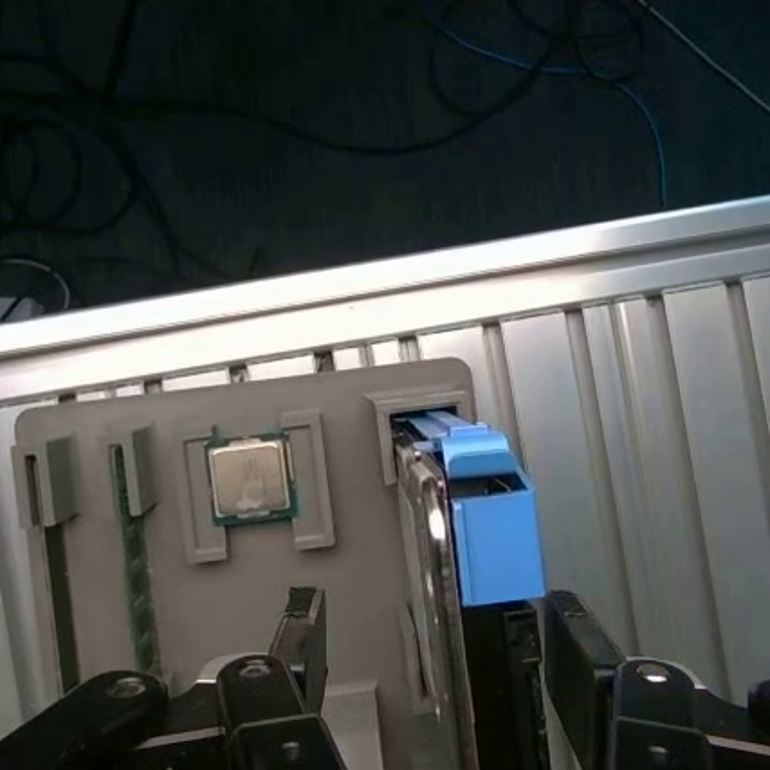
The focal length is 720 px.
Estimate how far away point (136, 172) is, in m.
1.150
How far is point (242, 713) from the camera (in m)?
0.098
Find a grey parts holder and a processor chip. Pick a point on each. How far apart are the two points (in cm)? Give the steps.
Grey parts holder: at (163, 588), depth ≈ 31.7 cm
Processor chip: at (251, 476), depth ≈ 30.8 cm
Offset across the image ≈ 6.6 cm
Depth offset = 31.7 − 30.8 = 0.9 cm
Distance = √(offset across the image² + depth offset²) = √(6.6² + 0.9²) = 6.7 cm
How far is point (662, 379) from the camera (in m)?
0.336
